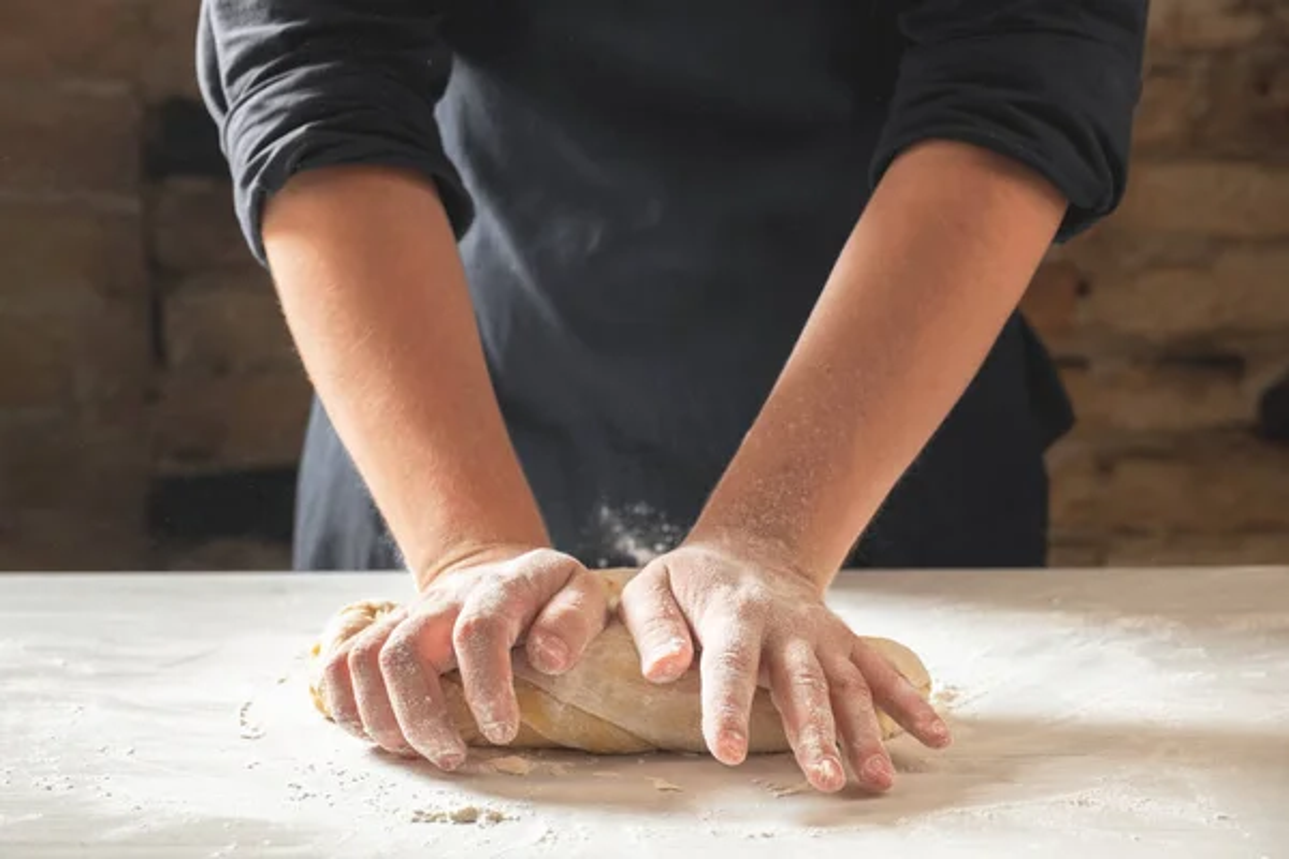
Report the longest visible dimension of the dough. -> 0.260 meters
